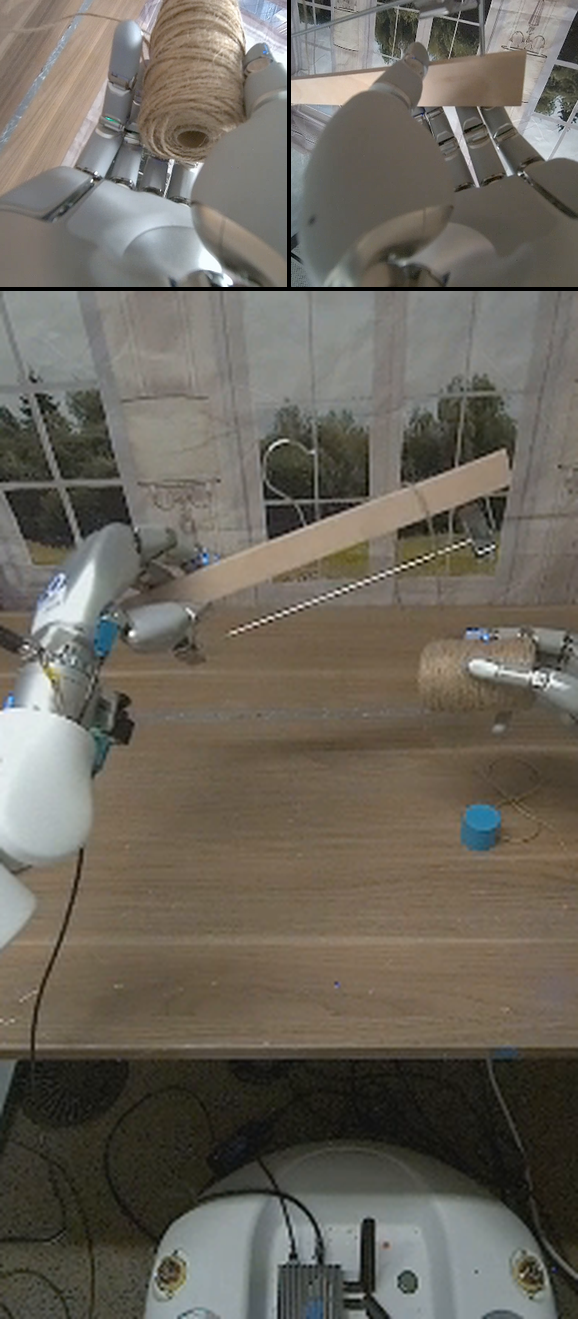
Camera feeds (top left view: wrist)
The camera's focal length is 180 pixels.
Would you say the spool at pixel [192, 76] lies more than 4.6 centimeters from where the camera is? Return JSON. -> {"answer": true}
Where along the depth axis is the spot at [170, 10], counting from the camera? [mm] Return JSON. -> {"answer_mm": 97}
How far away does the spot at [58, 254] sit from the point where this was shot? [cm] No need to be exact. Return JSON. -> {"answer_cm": 5}
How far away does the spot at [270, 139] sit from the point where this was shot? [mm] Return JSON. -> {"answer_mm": 49}
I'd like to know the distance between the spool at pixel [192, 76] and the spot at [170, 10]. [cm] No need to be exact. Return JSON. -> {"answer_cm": 4}
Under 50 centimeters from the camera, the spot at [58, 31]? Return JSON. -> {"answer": true}
